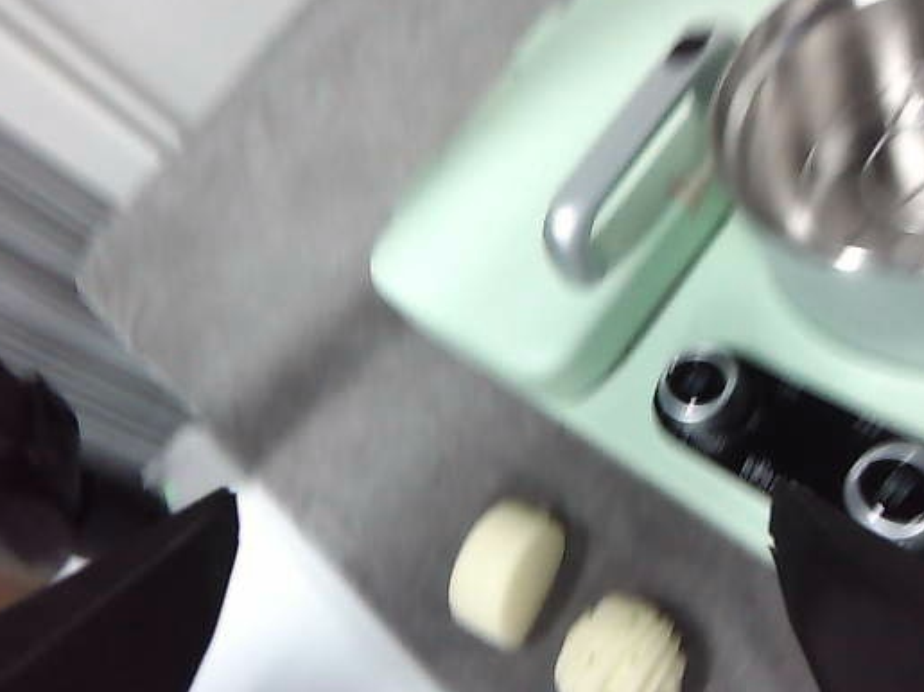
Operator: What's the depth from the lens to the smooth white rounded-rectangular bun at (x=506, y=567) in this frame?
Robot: 382mm.
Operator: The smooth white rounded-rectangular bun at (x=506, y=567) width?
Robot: 49mm.
